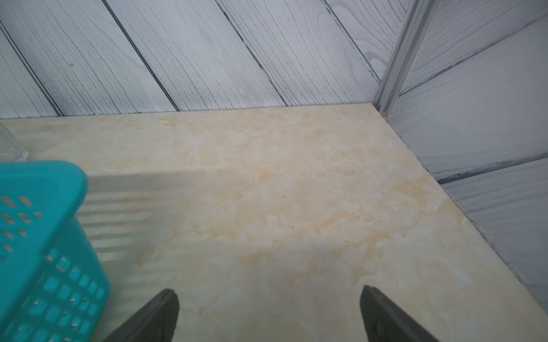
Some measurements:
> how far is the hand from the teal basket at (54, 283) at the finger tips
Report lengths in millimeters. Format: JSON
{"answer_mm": 120}
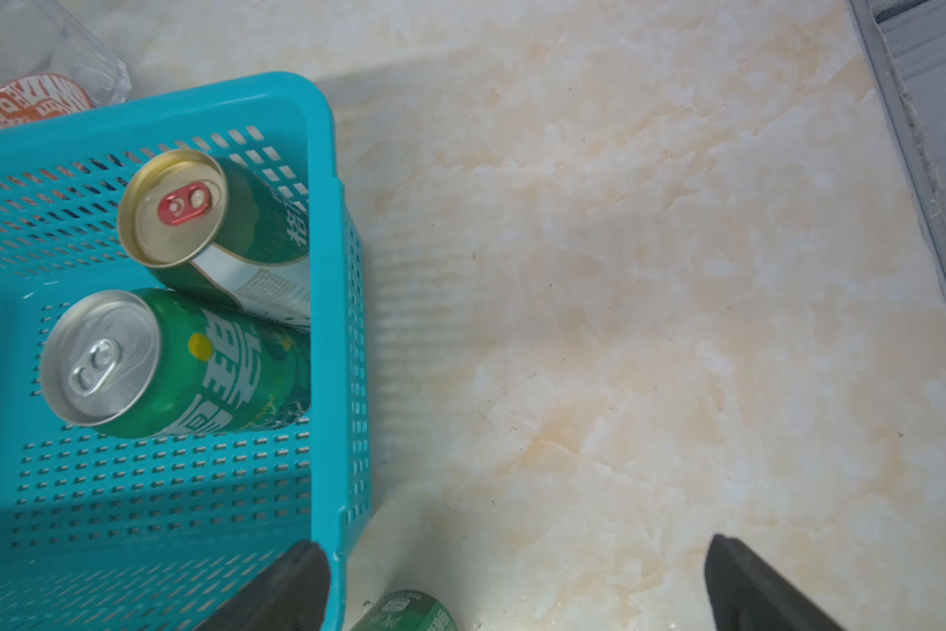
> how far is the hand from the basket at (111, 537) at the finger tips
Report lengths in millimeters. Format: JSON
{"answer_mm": 339}
